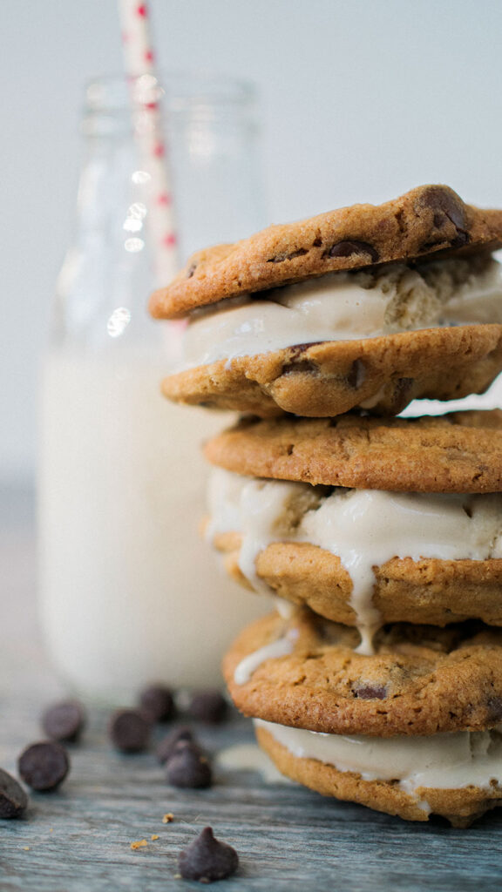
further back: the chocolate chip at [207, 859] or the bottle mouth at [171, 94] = The bottle mouth
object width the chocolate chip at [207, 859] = 11mm
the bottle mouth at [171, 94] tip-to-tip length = 40mm
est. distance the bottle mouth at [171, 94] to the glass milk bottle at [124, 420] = 77mm
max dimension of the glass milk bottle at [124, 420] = 145mm
